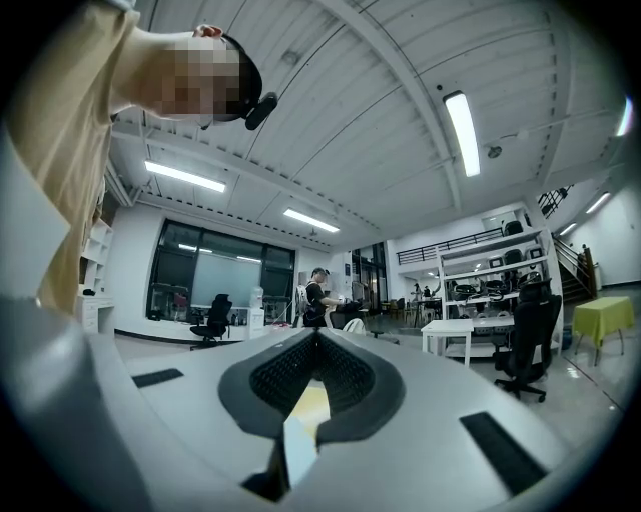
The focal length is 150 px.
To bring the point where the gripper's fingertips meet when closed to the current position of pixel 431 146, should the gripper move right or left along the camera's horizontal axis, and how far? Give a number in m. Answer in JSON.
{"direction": "right", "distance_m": 1.412}

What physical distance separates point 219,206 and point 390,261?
6.413 meters

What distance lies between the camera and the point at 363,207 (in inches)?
114.93

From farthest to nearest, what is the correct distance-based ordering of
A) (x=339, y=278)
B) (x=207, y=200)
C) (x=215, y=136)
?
(x=339, y=278), (x=207, y=200), (x=215, y=136)

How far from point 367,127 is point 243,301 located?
4307 mm

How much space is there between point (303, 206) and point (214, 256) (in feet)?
8.479

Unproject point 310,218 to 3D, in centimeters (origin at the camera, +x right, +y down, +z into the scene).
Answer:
(-17.9, -65.0, 268.4)

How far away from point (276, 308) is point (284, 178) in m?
3.388

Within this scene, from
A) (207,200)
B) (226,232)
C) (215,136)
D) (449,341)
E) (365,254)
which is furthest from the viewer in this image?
(365,254)

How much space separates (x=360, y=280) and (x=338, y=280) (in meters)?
1.057

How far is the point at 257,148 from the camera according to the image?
5.378 feet

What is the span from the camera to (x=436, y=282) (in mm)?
6239

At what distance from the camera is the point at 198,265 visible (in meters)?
3.107

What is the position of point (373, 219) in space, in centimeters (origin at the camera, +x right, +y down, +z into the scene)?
(120.5, -81.3, 336.9)

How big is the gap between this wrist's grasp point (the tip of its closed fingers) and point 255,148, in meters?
2.242

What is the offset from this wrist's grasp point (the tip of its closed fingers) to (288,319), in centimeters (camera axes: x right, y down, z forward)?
(-92.0, 183.5, 405.7)

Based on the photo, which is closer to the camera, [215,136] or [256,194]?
[215,136]

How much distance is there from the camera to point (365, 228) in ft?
11.116

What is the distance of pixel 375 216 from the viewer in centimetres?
324.1

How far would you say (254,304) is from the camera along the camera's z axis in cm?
311.2

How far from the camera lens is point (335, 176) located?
2.156 metres

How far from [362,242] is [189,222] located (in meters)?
4.594

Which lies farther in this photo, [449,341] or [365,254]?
[365,254]

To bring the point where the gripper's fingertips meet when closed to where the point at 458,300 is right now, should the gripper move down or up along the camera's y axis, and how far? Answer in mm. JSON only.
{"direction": "down", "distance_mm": 678}

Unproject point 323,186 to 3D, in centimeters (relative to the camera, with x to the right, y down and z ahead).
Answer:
(3.4, -112.7, 238.7)

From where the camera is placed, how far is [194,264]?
302.3cm

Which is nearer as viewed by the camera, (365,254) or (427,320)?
(427,320)
